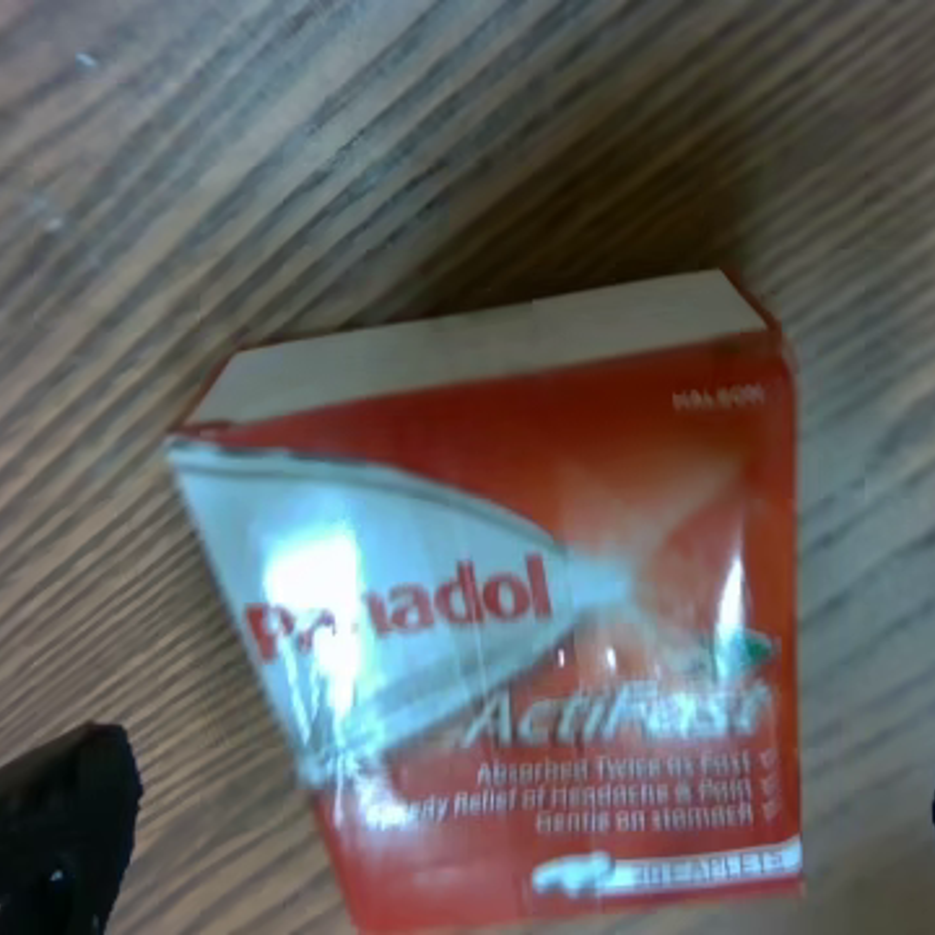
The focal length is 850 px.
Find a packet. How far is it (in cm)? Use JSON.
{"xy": [489, 481], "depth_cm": 9.6}
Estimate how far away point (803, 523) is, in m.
0.13
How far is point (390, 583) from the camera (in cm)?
10.1
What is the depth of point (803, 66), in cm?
10.4
